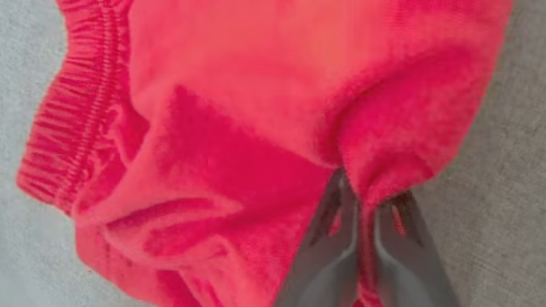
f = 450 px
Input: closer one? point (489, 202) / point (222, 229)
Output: point (489, 202)
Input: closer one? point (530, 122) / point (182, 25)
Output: point (530, 122)
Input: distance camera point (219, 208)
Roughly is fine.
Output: about 14 cm
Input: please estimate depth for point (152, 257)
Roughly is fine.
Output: about 15 cm
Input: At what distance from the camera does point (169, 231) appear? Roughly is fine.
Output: about 15 cm
